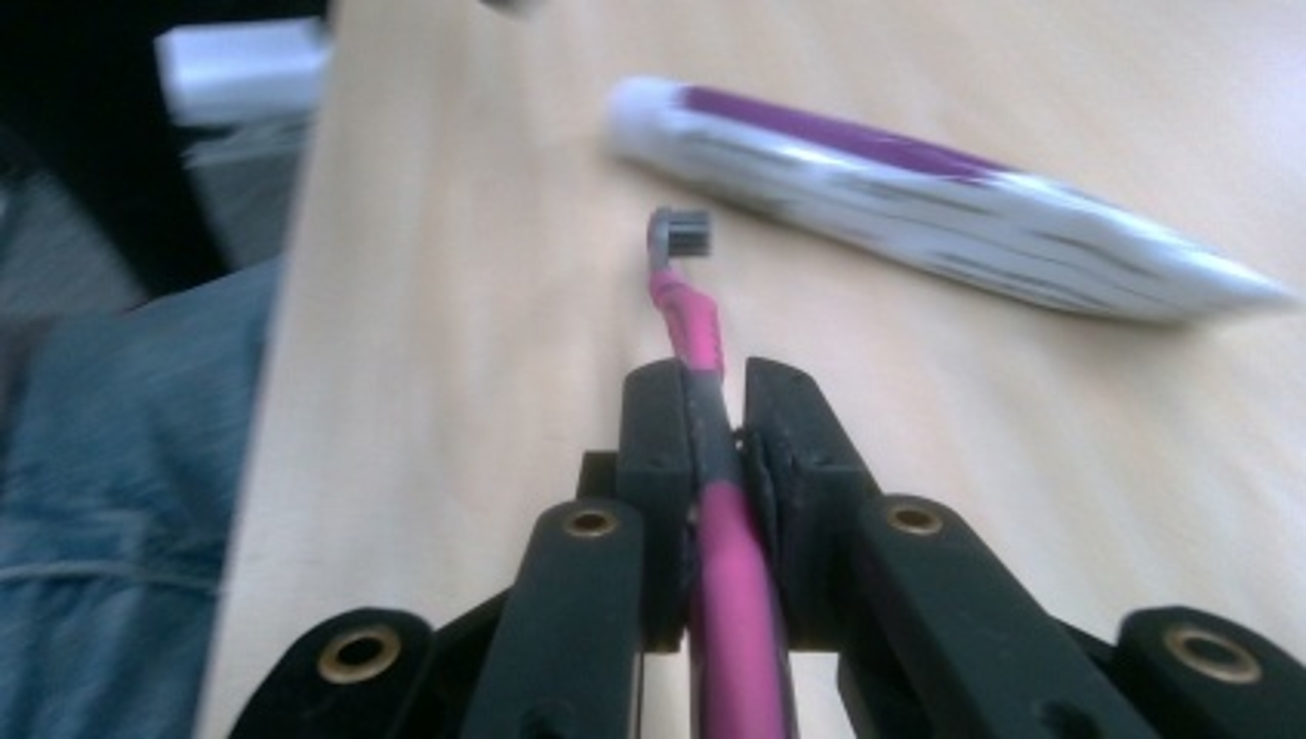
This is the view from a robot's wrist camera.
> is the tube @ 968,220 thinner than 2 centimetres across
No
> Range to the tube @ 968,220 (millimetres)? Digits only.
194
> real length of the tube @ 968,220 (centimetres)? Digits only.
19.3
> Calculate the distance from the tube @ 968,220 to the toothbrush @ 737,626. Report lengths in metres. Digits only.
0.168
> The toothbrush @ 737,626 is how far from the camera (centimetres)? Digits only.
6.6
